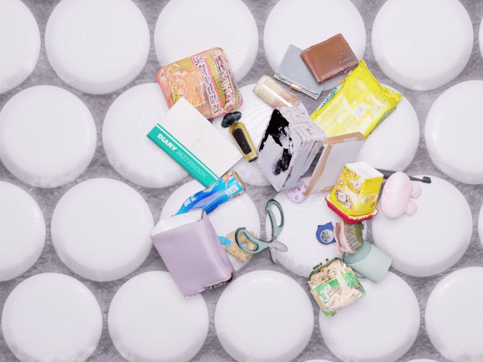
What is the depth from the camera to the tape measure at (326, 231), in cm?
122.8
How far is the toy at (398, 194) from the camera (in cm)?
118.2
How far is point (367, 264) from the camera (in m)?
1.17
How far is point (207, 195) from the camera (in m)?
1.17
